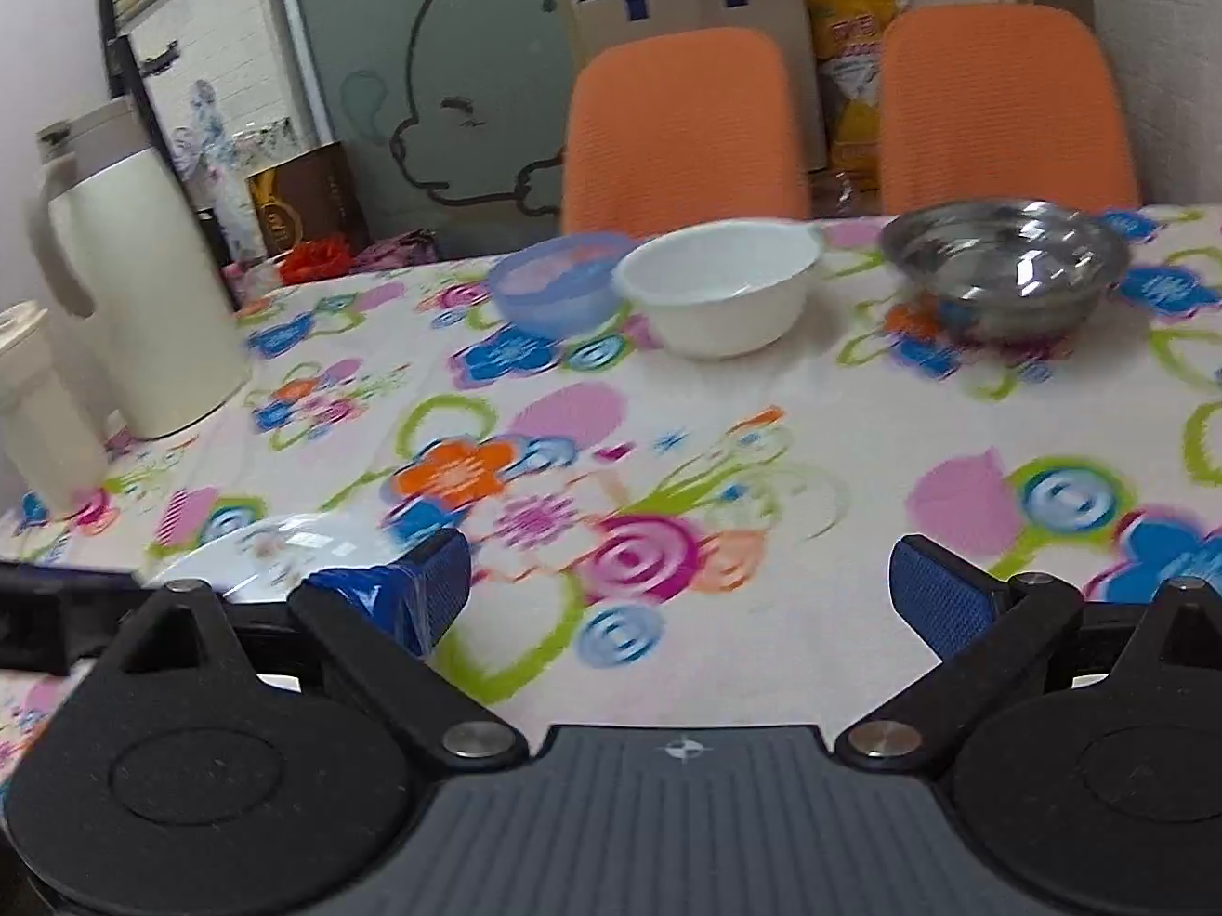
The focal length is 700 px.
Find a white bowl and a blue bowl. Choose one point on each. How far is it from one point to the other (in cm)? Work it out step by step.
White bowl: pixel (742, 309), depth ≈ 34.0 cm
Blue bowl: pixel (576, 296), depth ≈ 39.6 cm
Difference in the image plane ≈ 9.2 cm
Depth difference = 39.6 - 34.0 = 5.6 cm
Total distance = √(difference in the image plane² + depth difference²) = √(9.2² + 5.6²) = 10.8 cm
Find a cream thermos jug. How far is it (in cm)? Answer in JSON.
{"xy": [111, 229], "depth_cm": 35.1}
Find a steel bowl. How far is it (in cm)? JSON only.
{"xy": [1005, 271], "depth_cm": 36.9}
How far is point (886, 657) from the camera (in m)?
0.197
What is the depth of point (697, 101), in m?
0.908
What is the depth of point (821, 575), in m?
0.232
